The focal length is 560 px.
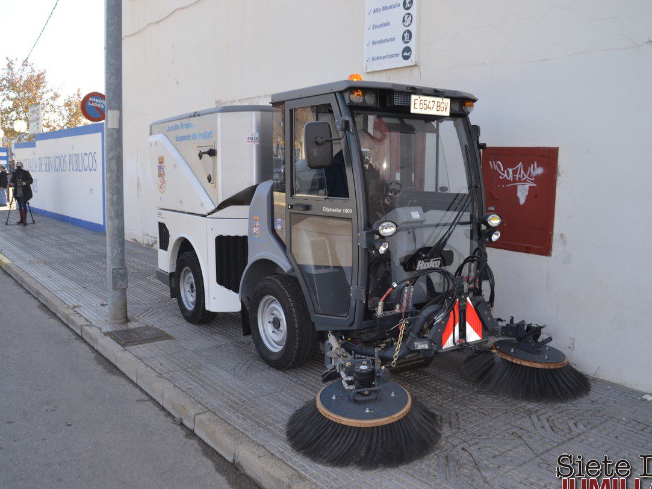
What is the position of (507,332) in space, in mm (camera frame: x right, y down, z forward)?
(1557, 758, 4775)

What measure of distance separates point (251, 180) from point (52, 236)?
10814mm

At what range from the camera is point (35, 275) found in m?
9.69

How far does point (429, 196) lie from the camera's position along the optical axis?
4559 millimetres

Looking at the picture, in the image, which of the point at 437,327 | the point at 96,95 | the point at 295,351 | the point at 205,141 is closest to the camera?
the point at 437,327

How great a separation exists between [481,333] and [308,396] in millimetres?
1513

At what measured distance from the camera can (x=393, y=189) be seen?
14.4ft

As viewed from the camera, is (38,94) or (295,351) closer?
(295,351)

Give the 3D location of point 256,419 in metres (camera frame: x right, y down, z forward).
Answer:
(-0.53, 1.33, 4.21)

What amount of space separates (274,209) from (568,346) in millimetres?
3104

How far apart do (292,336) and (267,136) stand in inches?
89.2

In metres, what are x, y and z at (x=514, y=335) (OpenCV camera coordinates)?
(1.61, 0.77, 4.74)

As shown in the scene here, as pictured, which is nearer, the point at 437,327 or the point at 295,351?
the point at 437,327

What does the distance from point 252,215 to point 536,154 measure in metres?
2.86

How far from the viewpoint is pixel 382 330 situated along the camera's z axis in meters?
4.32

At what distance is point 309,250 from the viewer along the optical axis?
473cm

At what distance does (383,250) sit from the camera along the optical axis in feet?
13.3

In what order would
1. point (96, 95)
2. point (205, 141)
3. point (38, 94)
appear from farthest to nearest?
point (38, 94) > point (96, 95) > point (205, 141)

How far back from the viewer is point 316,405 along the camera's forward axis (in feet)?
12.6

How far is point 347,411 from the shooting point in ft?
11.9

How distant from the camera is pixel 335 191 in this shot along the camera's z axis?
4.42 metres

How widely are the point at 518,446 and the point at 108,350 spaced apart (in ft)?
13.8

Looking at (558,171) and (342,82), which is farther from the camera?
(558,171)
